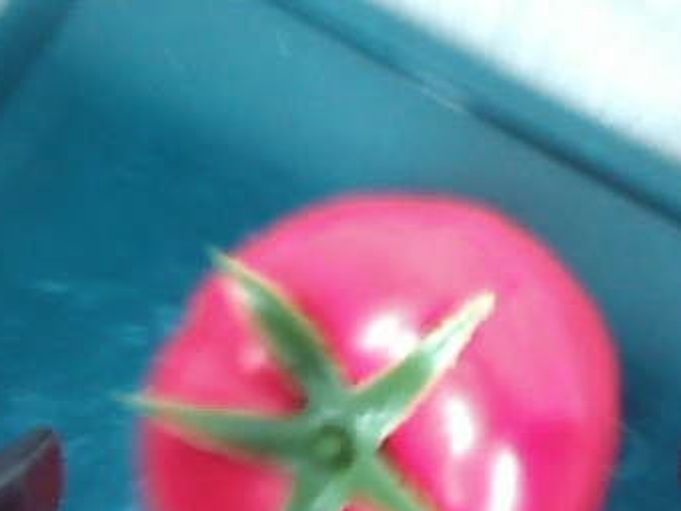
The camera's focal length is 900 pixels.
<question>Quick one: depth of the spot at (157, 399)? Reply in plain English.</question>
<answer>As far as I can tell, the spot at (157, 399) is 13.4 centimetres from the camera.</answer>
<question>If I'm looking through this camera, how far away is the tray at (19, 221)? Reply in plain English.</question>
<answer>The camera is separated from the tray at (19, 221) by 20.3 centimetres.</answer>
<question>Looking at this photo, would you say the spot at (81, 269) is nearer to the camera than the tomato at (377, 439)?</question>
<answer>No.</answer>
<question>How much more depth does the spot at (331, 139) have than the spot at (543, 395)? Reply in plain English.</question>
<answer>From the camera, the spot at (331, 139) is more distant than the spot at (543, 395) by 7.5 centimetres.</answer>
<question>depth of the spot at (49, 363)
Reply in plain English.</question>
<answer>The spot at (49, 363) is at a depth of 19.7 centimetres.</answer>
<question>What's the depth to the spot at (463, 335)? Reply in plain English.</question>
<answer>Measured from the camera, the spot at (463, 335) is 12.1 centimetres away.</answer>
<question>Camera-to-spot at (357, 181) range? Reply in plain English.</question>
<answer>The distance from the camera to the spot at (357, 181) comes out to 19.9 centimetres.</answer>
